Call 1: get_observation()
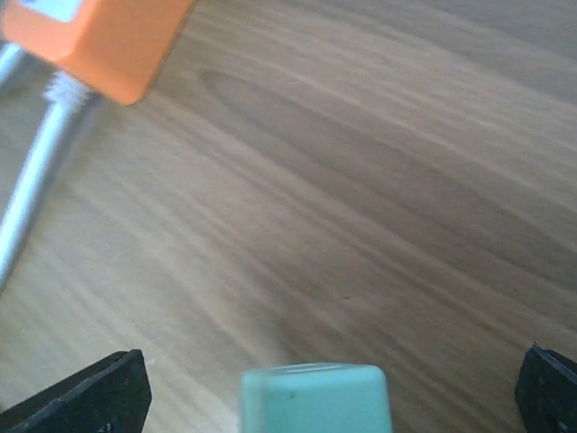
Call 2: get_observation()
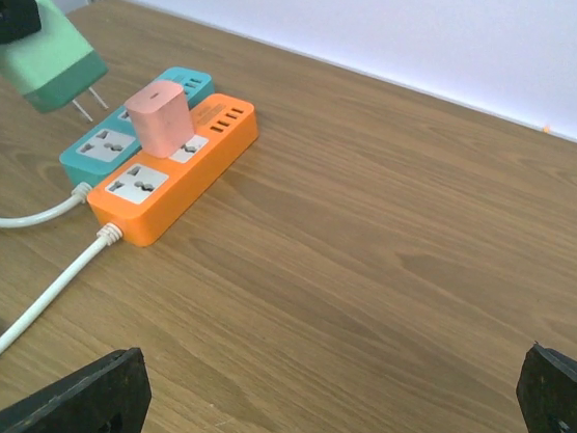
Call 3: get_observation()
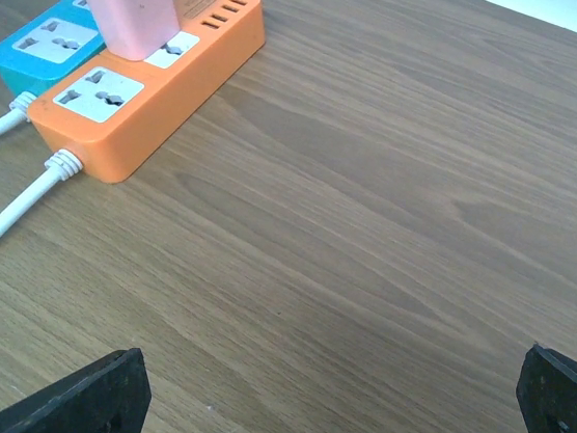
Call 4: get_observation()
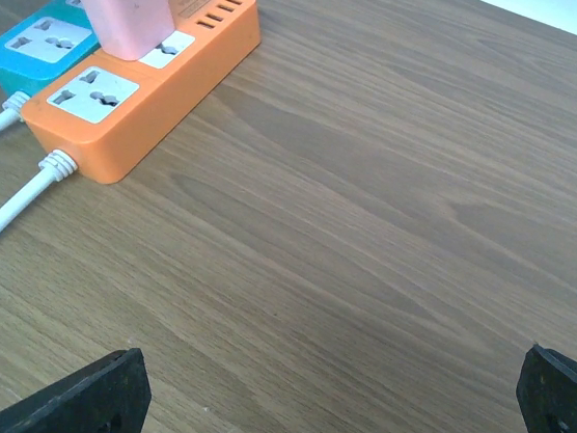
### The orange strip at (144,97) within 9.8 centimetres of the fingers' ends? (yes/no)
no

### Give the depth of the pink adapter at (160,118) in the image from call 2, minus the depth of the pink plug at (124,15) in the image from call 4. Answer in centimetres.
8.7 centimetres

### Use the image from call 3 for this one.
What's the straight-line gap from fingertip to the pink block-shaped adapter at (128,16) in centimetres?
21.2 centimetres

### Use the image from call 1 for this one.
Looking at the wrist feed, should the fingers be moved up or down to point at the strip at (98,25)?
up

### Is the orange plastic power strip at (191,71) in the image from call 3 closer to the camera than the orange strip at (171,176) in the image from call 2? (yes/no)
yes

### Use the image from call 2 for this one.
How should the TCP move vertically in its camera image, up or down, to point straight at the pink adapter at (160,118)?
up

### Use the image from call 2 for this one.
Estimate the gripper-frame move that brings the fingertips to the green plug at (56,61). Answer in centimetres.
left: 14.1 centimetres, up: 6.0 centimetres, forward: 15.1 centimetres

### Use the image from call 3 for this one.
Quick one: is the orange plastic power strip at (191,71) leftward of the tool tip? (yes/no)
yes

